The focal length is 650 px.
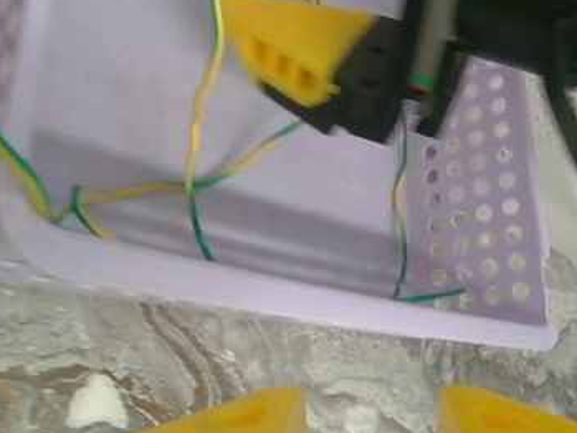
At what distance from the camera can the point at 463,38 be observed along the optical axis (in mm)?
193

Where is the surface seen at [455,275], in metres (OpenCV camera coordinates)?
(0.088, 0.031, 0.336)

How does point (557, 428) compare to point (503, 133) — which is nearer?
point (557, 428)

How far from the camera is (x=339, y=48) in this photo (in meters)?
0.227

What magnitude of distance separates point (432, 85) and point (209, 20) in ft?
0.456

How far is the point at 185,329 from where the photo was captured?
260 mm

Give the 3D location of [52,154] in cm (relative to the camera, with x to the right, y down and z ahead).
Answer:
(-8.2, -2.2, 23.5)

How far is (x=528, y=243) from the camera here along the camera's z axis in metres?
0.308

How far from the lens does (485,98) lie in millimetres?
336

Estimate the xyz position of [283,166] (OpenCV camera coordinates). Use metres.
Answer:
(-0.002, -0.024, 0.313)

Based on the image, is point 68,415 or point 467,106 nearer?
point 68,415

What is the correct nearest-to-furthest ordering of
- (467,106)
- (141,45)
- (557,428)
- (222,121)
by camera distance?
(557,428), (141,45), (222,121), (467,106)

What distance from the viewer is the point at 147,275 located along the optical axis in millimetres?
158

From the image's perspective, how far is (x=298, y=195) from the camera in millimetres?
316

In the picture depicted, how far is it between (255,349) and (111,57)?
133mm

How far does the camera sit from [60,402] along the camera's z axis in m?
0.222

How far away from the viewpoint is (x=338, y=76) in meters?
0.216

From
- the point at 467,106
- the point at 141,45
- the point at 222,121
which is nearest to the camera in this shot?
the point at 141,45

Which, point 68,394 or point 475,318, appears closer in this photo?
point 68,394

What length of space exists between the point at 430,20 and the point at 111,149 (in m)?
0.130

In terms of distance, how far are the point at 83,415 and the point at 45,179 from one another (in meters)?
0.080

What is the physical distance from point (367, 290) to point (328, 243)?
0.034m

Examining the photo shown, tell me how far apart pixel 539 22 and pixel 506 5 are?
0.42 inches
